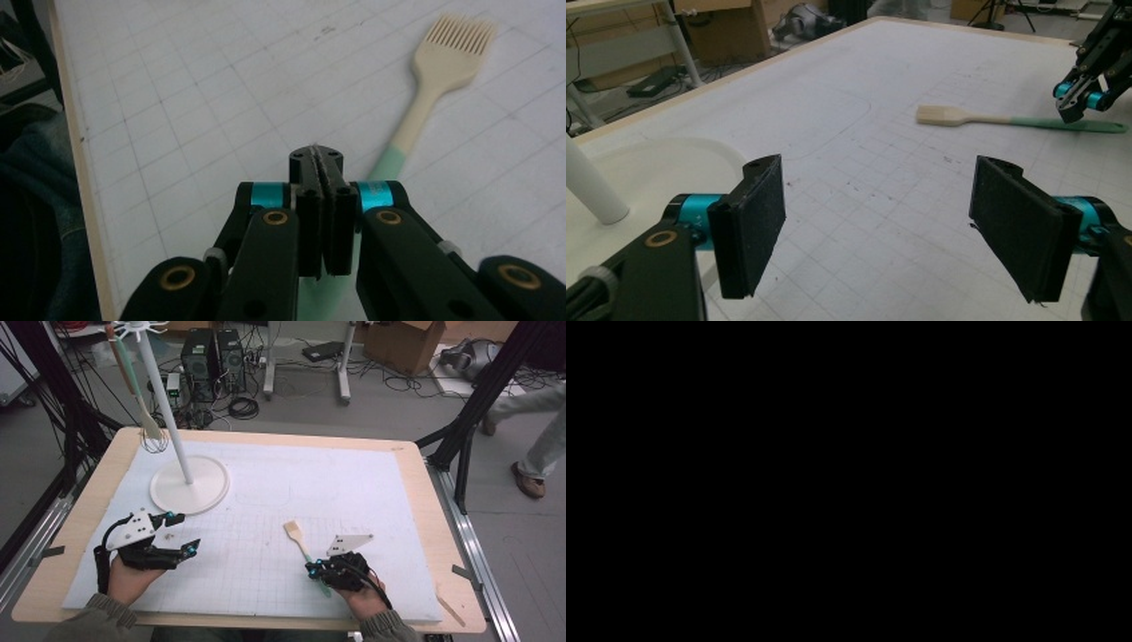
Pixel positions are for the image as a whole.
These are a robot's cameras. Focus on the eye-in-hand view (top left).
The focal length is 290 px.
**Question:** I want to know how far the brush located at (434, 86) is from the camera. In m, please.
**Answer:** 0.140 metres

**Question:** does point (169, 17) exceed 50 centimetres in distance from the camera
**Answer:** No

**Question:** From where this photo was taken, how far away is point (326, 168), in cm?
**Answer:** 8.8 centimetres

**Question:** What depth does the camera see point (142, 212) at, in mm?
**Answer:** 138 millimetres

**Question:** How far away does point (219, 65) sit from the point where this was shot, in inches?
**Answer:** 7.1 inches

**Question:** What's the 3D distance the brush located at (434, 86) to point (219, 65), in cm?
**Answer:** 12.3 centimetres

